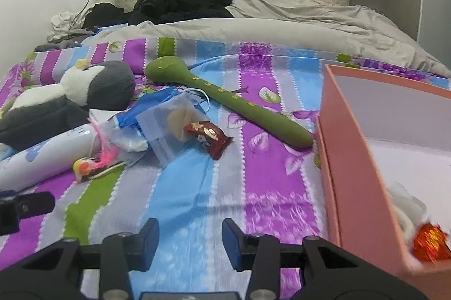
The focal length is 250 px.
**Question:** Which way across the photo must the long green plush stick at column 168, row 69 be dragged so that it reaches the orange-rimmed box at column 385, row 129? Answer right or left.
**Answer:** right

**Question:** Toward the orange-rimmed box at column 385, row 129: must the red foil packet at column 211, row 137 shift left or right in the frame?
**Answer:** right

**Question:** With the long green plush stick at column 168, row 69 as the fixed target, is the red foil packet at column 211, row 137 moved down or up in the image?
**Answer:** up

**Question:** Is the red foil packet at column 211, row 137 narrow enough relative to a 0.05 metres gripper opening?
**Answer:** yes

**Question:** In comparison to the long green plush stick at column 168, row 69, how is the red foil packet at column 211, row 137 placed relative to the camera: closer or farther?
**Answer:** closer

